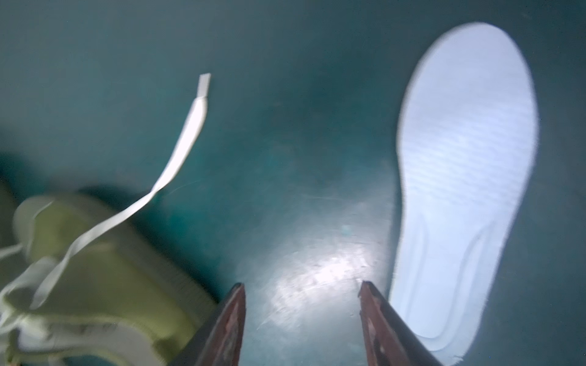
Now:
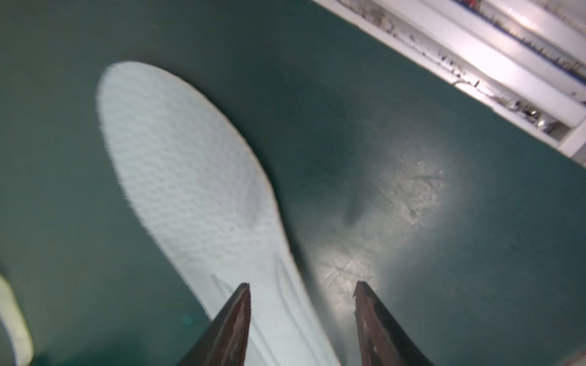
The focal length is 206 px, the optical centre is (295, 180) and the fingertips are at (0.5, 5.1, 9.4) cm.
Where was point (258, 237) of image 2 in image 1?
[485, 200]
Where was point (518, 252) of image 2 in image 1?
out of view
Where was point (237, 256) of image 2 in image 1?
[456, 205]
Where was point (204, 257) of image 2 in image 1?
[427, 192]
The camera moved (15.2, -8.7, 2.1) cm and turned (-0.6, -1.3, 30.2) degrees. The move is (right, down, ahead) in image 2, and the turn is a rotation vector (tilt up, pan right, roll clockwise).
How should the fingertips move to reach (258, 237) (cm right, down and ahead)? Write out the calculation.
Same point in image 1: (485, 200)
Lens distortion: small
Corrected for the turn = (485, 200) rotated by (0.6, 1.3, -30.2) degrees = (477, 97)
Disparity in x = 477 − 258 = 219 px
Pixels from centre = 477 − 295 = 182 px
Depth = (focal length × move right − pixels from centre × move ahead) ÷ disparity = (206 × 15.2 − 182 × 2.1) ÷ 219 = (3131.2 − 382.2) ÷ 219 = 2749 ÷ 219 = 12.6 cm
Right of the camera ≈ -2.3 cm
Down from the camera ≈ 3.2 cm
Offset = (right, down, depth) − fingertips = (-2.3, 3.2, 12.6) − (0.5, 5.1, 9.4) = (-2.8, -1.9, 3.2) cm
Would the fingertips close on that exact spot? no
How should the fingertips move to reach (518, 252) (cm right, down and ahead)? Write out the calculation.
Same point in image 1: out of view, so can't triangulate
Depth by eye ≈ 11.1 cm
Right of the camera ≈ 12.1 cm
Down from the camera ≈ 3.7 cm
Offset = (right, down, depth) − fingertips = (12.1, 3.7, 11.1) − (0.5, 5.1, 9.4) = (11.6, -1.4, 1.7) cm
Would the fingertips close on that exact spot? no
